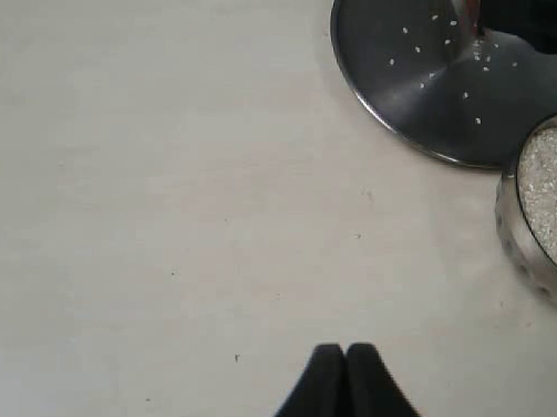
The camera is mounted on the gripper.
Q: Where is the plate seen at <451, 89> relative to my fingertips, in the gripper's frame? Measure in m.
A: Right by 0.086 m; up by 0.033 m; forward by 0.339 m.
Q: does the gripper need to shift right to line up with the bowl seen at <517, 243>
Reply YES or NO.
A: YES.
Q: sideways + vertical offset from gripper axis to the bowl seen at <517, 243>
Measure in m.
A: Right by 0.106 m; down by 0.044 m.
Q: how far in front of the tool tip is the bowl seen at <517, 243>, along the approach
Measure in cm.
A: Approximately 20.4 cm.
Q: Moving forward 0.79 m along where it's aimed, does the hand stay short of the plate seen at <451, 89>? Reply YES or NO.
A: NO.
